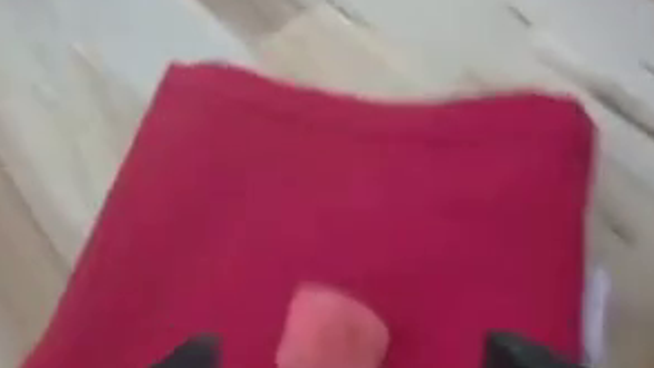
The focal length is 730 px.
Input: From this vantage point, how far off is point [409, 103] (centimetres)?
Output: It's about 24.1 cm away.
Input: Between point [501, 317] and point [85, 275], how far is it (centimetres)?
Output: It comes to 12.2 cm.
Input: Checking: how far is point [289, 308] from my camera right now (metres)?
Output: The depth is 0.207 m.
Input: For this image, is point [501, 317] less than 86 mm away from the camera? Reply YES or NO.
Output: NO.
